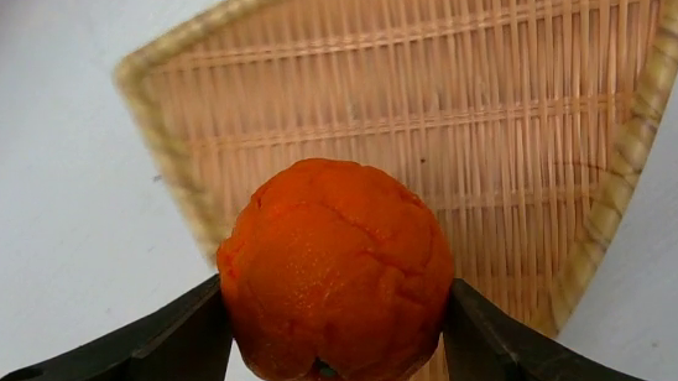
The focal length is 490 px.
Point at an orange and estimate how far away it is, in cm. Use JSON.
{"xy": [335, 259], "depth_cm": 11.6}
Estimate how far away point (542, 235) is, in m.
0.20
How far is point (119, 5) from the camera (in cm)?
24.2
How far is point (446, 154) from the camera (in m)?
0.21
